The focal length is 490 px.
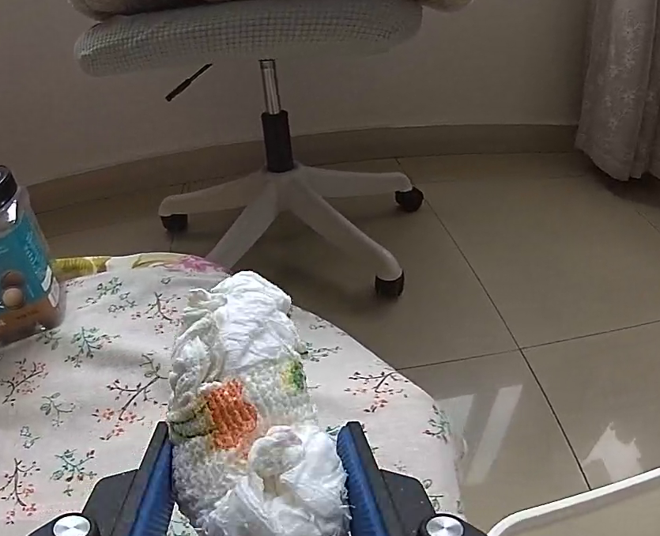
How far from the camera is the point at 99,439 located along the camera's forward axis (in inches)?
12.77

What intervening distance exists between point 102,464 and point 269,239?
0.741 m

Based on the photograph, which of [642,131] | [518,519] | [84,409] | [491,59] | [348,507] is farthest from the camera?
[491,59]

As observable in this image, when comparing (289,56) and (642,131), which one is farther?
(642,131)

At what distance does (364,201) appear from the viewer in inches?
44.86

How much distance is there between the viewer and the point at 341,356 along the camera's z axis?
0.422m

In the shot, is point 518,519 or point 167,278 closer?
point 518,519

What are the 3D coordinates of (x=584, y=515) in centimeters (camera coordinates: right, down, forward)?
(18.1, 16.0, 26.9)

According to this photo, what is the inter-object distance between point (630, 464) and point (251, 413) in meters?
0.683

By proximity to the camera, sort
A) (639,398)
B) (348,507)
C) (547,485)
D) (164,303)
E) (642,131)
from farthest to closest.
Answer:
(642,131), (639,398), (547,485), (164,303), (348,507)

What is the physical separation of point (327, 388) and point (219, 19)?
0.452 meters

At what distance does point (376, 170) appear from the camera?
1288mm

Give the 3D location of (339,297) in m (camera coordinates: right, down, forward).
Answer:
(0.017, 0.052, 0.860)

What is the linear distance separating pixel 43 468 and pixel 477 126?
1.346m

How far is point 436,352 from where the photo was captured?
0.748 m

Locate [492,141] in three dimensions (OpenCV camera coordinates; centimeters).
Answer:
(48.8, -37.7, 136.3)

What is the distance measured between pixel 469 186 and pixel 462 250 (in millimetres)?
299

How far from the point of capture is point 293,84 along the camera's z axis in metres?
1.213

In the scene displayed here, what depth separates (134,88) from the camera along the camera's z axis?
1137mm

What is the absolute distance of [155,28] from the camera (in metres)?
0.527

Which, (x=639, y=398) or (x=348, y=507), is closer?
(x=348, y=507)

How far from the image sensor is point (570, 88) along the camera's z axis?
1305mm

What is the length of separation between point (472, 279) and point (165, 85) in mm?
881
